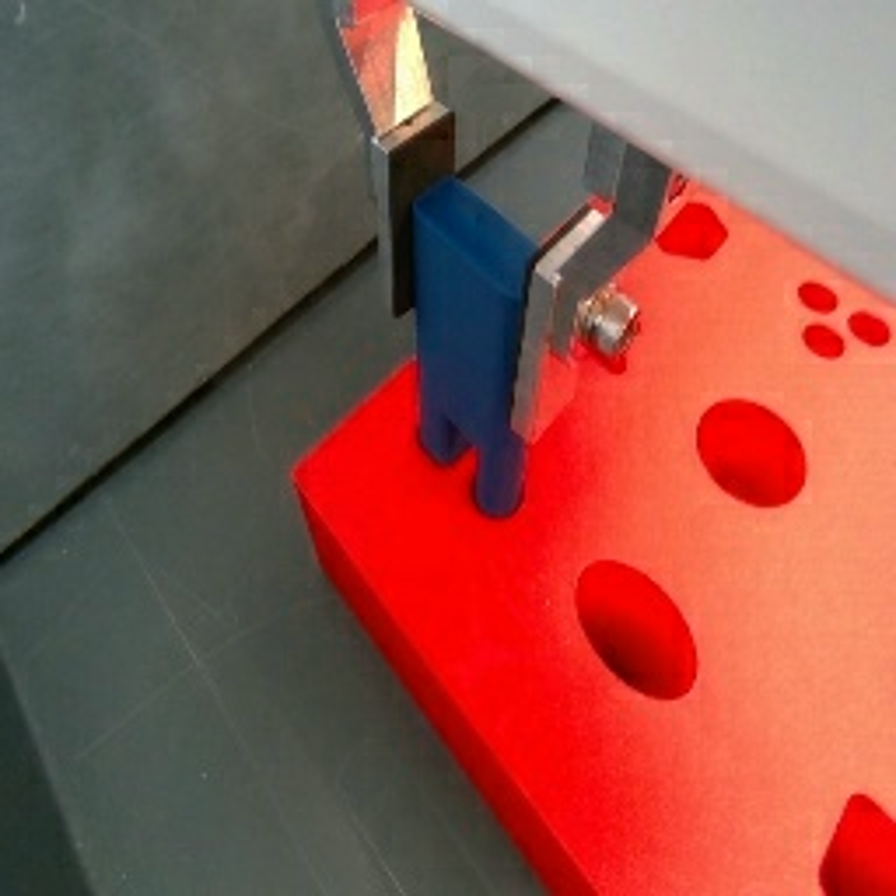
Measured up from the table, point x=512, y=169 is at 0.0 cm.
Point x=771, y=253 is 4.8 cm above the table.
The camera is 19.8 cm above the table.
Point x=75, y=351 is 3.5 cm above the table.
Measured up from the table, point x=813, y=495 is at 4.8 cm.
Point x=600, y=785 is 4.8 cm above the table.
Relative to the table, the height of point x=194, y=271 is 3.4 cm.
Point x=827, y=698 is 4.8 cm above the table.
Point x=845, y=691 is 4.8 cm above the table.
